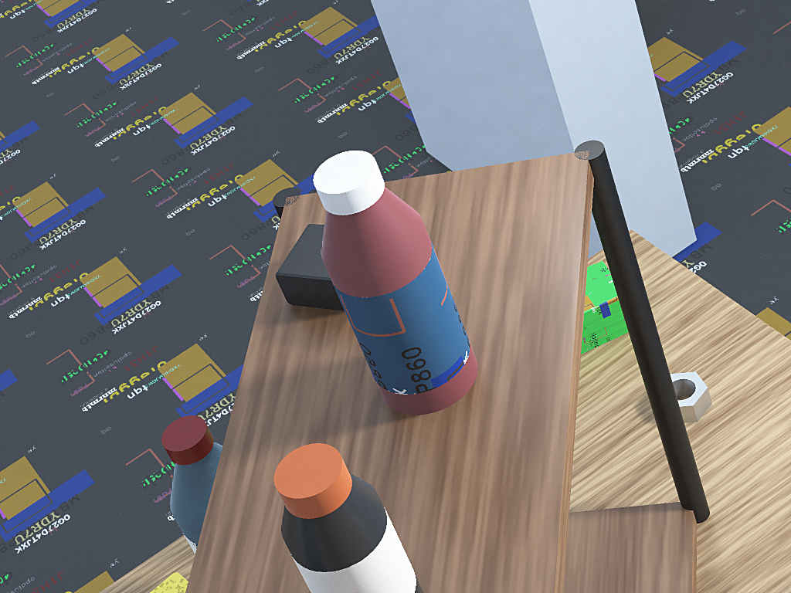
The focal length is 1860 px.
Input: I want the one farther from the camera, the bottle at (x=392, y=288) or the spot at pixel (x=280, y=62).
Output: The farther one is the spot at pixel (x=280, y=62).
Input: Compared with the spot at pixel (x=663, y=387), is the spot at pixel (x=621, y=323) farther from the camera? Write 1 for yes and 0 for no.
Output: 1
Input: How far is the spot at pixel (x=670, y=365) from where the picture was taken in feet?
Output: 4.4 feet, roughly.
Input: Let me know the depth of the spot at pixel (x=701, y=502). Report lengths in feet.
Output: Estimated at 4.0 feet.
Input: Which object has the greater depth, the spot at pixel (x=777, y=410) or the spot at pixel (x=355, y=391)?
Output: The spot at pixel (x=777, y=410) is further.
